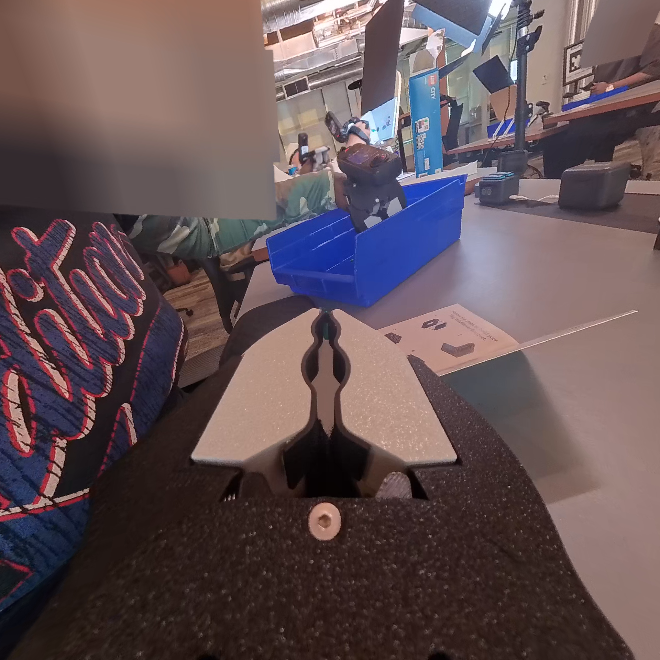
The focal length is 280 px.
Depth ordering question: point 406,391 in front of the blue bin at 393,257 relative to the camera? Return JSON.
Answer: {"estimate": true}
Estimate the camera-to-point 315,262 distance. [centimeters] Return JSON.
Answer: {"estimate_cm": 53.1}
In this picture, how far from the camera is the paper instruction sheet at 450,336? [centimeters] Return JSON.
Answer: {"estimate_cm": 28.2}
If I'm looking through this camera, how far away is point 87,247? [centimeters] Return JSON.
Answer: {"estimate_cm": 22.5}
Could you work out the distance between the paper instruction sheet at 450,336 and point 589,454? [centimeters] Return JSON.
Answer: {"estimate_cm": 14.1}
